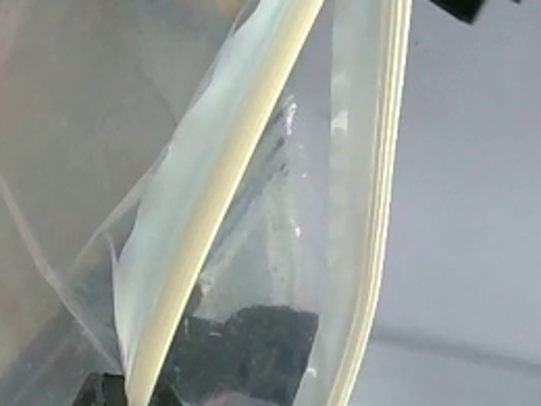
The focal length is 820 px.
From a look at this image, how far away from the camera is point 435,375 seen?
514 millimetres

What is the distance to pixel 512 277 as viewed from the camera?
0.802 meters

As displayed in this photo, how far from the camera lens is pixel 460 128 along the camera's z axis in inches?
29.63

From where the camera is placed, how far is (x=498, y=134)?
74.1 cm

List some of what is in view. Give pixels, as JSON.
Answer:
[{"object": "zipper", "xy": [256, 94]}]

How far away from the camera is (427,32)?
0.722m

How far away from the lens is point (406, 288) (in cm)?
85.2

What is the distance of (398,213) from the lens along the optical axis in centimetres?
81.6

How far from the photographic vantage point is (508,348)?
837mm
